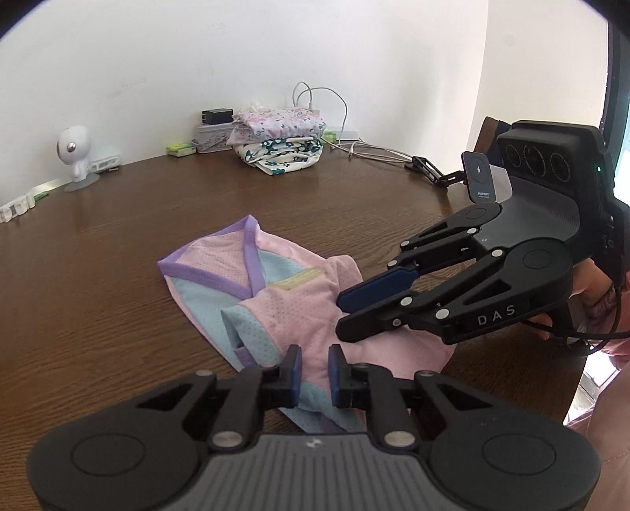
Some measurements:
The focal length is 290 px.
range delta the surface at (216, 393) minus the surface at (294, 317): -0.088 m
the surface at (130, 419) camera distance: 0.057 m
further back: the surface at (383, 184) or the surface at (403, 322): the surface at (383, 184)
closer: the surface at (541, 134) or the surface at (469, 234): the surface at (541, 134)
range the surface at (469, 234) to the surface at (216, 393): 0.183 m
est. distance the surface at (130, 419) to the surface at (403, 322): 0.147 m
